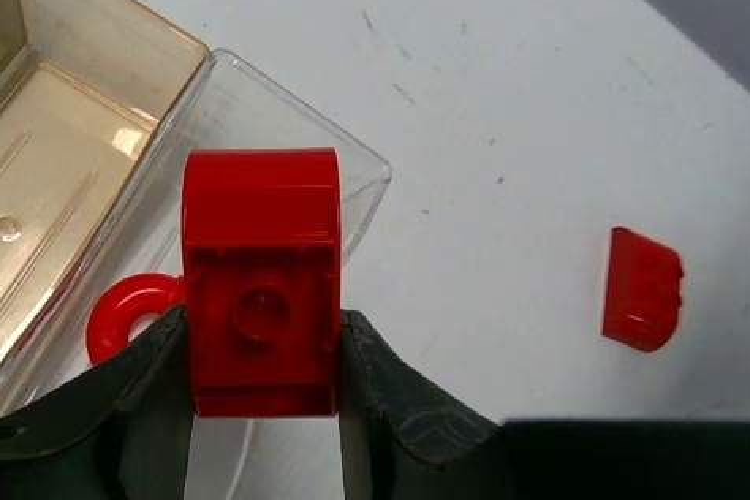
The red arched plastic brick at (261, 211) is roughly 32 millimeters across.
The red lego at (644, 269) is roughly 36 millimeters across.
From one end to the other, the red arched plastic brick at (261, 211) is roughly 59 millimeters.
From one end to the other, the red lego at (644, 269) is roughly 58 millimeters.
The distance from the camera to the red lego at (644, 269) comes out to 321 millimeters.
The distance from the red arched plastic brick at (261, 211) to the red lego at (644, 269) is 273 millimeters.
